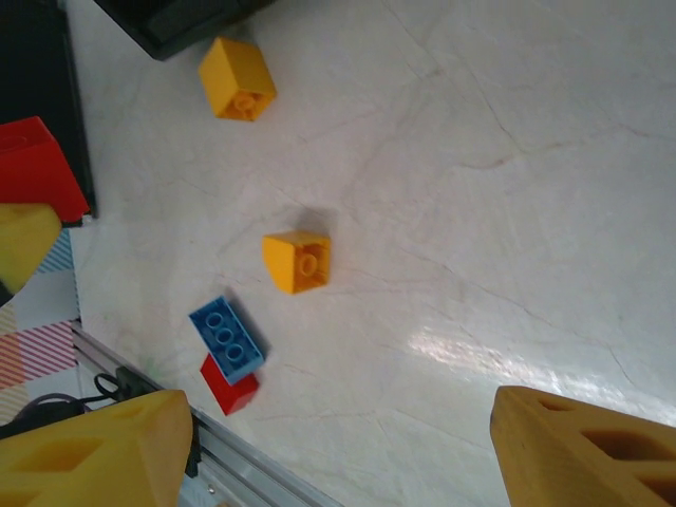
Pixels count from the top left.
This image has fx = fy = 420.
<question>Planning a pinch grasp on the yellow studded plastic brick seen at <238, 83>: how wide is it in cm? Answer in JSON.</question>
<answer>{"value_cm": 4.3}</answer>
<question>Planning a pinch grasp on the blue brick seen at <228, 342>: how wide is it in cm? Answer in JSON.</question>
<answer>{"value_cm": 3.2}</answer>
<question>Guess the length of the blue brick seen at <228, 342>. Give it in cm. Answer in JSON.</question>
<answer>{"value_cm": 6.7}</answer>
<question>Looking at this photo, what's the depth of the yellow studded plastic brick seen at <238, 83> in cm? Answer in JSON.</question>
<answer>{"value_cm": 25.5}</answer>
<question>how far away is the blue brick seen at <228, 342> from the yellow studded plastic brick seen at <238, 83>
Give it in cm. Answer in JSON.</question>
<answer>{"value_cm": 18.9}</answer>
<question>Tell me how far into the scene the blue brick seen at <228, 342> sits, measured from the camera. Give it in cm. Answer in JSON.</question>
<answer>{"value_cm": 32.4}</answer>
